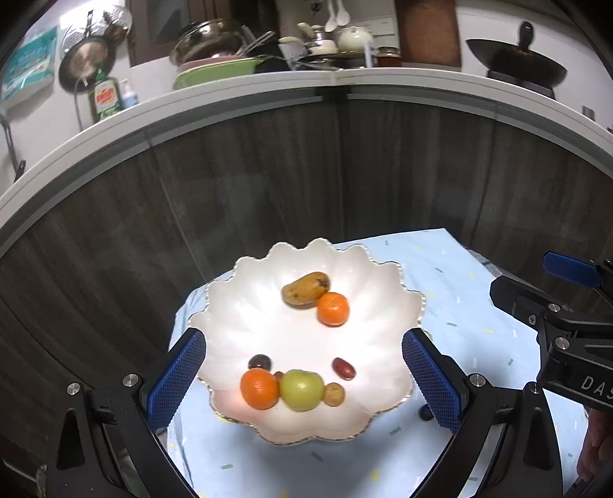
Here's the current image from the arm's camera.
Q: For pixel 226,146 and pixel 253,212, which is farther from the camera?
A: pixel 253,212
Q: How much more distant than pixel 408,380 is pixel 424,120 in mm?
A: 204
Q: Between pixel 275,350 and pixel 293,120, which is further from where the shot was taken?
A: pixel 293,120
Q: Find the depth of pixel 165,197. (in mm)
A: 344
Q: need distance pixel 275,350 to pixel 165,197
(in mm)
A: 299
